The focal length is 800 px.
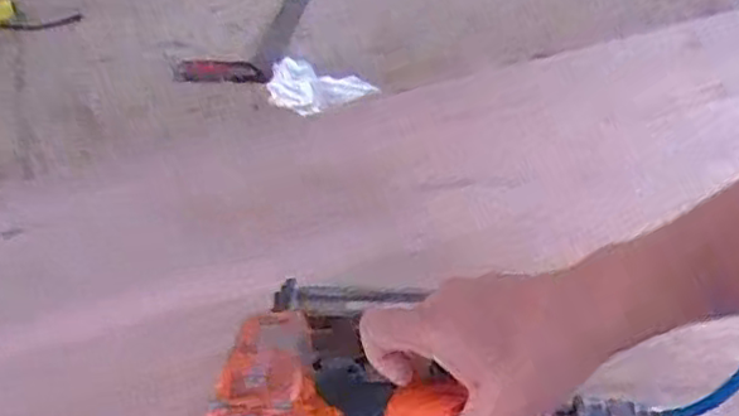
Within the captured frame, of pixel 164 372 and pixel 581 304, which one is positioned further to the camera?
pixel 164 372

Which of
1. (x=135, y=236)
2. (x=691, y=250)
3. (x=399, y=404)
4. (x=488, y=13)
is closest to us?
(x=691, y=250)

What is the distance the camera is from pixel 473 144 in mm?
764

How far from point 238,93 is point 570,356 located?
62.4 centimetres

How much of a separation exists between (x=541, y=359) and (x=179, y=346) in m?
0.267

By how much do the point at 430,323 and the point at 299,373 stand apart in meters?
0.086

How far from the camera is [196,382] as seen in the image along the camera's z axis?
1.757 ft

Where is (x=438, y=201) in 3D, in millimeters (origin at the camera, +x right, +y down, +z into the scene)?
(60, -6, 703)

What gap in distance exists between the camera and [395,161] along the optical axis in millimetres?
745

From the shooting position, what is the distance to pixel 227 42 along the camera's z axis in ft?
4.138

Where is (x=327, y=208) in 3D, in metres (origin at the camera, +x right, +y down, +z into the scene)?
(-0.037, 0.000, 0.697)

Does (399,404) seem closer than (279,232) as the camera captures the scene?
Yes

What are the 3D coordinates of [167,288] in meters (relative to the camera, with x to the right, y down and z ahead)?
(-0.154, 0.061, 0.611)

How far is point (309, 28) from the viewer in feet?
4.068

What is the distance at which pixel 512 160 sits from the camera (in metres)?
0.741

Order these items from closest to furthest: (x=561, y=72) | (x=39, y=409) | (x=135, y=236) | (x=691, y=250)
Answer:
1. (x=691, y=250)
2. (x=39, y=409)
3. (x=135, y=236)
4. (x=561, y=72)

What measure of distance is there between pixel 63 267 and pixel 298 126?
0.286 metres

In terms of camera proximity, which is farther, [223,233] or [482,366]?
[223,233]

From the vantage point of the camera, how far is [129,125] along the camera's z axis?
1000 mm

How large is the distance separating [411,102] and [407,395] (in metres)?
0.412

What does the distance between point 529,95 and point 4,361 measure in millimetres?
563

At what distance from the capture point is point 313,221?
2.257 ft

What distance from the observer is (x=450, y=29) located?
133.4 cm
